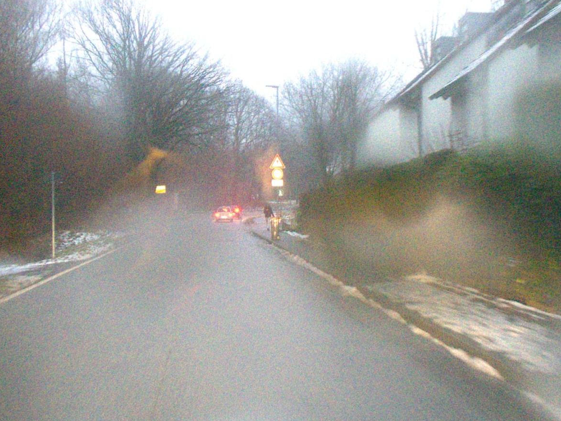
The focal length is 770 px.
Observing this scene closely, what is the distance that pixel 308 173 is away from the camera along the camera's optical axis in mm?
43006

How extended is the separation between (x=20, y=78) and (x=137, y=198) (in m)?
40.6

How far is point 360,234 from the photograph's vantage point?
21.6m

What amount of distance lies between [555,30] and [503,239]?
7085mm

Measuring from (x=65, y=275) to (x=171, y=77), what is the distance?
46.3m

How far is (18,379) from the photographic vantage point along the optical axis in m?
6.95

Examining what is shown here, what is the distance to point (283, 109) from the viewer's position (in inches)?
1688

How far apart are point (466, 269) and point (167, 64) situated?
4736 cm

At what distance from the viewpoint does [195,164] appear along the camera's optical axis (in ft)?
221

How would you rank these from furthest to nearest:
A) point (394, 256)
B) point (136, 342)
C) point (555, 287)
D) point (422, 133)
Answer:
1. point (422, 133)
2. point (394, 256)
3. point (555, 287)
4. point (136, 342)

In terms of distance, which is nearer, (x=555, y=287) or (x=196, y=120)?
(x=555, y=287)

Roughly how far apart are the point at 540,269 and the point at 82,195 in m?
33.6

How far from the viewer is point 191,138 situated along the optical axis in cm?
6606

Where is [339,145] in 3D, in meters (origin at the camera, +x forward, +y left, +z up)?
(48.05, -3.63, 3.83)

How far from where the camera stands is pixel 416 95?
1089 inches

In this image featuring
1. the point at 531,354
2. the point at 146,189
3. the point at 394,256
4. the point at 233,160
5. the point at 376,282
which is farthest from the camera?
the point at 146,189

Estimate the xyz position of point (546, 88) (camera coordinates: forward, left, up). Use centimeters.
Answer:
(1781, -605, 264)

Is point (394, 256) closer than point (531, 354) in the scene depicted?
No

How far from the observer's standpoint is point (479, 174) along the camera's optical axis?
39.8 feet

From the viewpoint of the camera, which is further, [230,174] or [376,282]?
[230,174]

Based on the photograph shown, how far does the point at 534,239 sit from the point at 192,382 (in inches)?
218

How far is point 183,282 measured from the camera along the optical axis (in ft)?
51.8

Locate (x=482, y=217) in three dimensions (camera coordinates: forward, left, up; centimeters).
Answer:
(1245, -321, -11)
